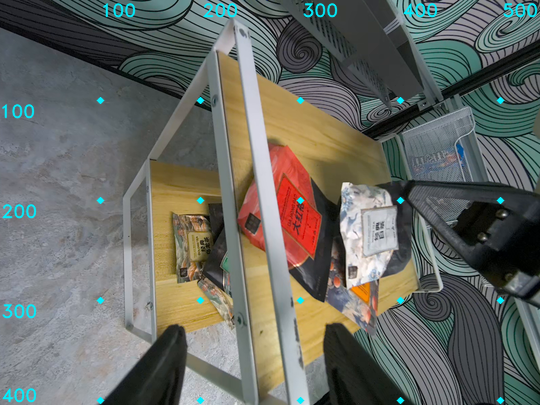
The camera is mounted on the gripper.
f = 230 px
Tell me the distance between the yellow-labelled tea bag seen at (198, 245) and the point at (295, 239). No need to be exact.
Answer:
about 0.17 m
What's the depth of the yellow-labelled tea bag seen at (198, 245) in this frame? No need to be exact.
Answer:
about 0.28 m
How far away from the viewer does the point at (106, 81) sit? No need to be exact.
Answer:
about 0.42 m
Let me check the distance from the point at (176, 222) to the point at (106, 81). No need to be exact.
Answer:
about 0.34 m
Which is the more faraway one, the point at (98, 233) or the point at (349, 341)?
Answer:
the point at (98, 233)
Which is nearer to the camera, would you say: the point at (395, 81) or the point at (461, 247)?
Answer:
the point at (461, 247)
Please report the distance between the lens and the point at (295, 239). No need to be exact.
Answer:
about 0.15 m
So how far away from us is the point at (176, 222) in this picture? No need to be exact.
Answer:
about 0.28 m
